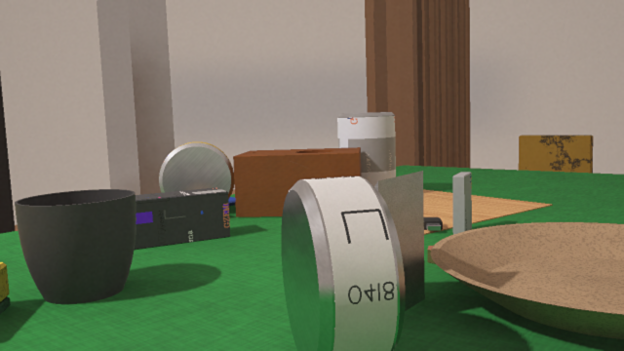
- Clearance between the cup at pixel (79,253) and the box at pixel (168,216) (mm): 80
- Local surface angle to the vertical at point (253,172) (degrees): 0
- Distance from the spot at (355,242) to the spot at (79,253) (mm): 204
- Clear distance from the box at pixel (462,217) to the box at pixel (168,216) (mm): 206
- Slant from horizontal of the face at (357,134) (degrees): 90
